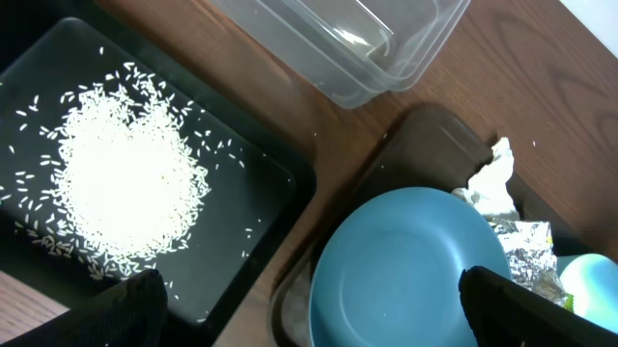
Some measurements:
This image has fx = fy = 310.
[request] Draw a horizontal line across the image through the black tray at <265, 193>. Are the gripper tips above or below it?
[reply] below
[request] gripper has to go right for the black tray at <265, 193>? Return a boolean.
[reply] false
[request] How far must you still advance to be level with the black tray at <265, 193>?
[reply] 0.183 metres
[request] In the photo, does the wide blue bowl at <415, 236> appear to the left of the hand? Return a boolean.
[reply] false
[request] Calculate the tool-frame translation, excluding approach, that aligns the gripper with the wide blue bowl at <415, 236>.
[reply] right: 0.108 metres / down: 0.128 metres
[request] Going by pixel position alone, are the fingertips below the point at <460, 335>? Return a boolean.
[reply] false
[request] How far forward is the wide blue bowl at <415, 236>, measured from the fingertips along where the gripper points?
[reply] 0.192 metres
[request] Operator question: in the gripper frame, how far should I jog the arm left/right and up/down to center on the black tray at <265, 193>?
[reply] left: 0.043 metres / down: 0.072 metres
